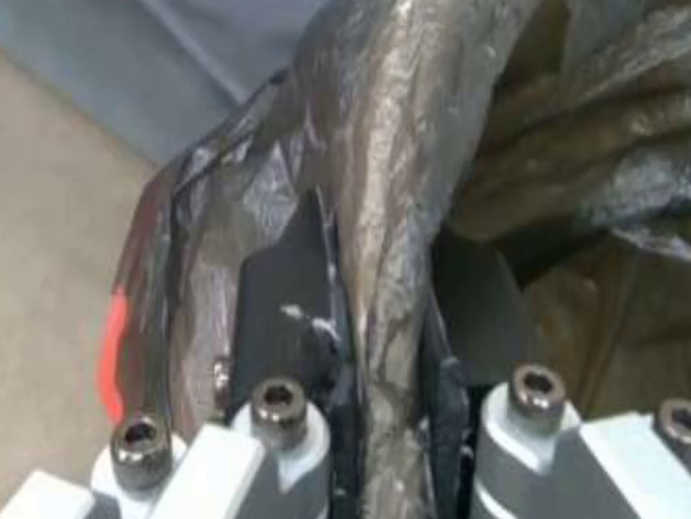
1. I want to know how far the dark liner at column 665, row 96 is from the camera.
0.209 metres
2. Is the distance from the camera to the spot at pixel column 422, row 67 greater than the distance to the spot at pixel column 27, row 204? (yes/no)
no
3. How distant is the dark liner at column 665, row 96 from the spot at pixel column 27, row 204?
0.707 metres
